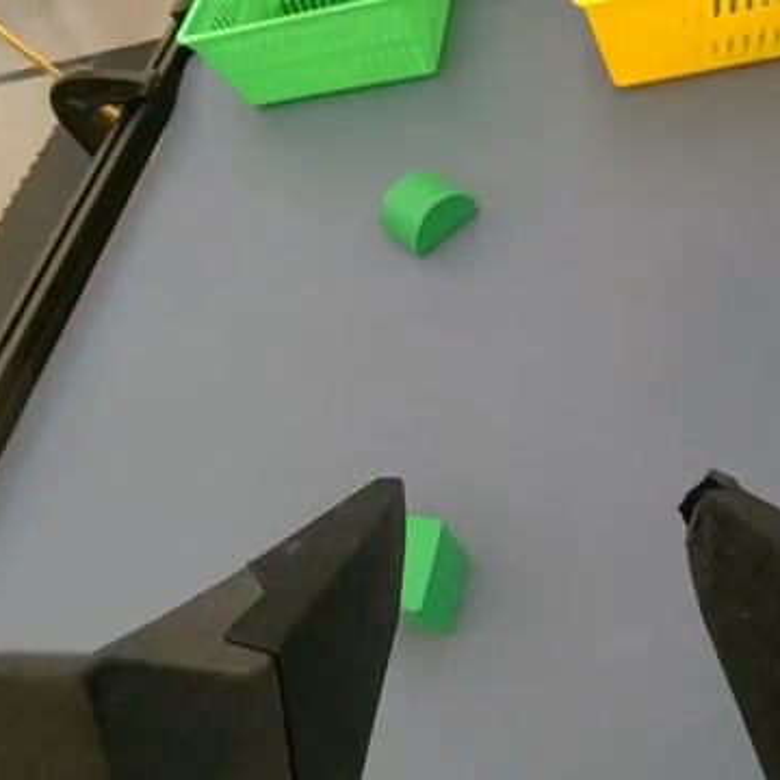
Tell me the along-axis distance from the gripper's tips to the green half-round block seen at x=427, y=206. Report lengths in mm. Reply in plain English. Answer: The green half-round block seen at x=427, y=206 lies ahead of the gripper tips, along the gripper axis, by 234 mm.
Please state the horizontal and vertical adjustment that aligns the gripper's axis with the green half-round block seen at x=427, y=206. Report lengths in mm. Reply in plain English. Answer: The alignment correction needed for the green half-round block seen at x=427, y=206 in the tool frame is 35 mm left and 28 mm up.
